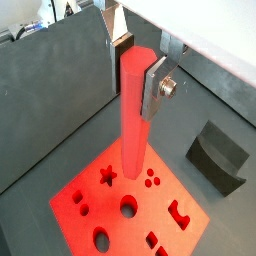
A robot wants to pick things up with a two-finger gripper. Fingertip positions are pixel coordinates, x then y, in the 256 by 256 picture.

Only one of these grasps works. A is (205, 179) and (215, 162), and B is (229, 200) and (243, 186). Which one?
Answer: A

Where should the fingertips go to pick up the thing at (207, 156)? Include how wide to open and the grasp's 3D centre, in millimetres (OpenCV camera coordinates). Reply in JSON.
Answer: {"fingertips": [[227, 166], [238, 203]], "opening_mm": 65, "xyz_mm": [244, 94, 352]}

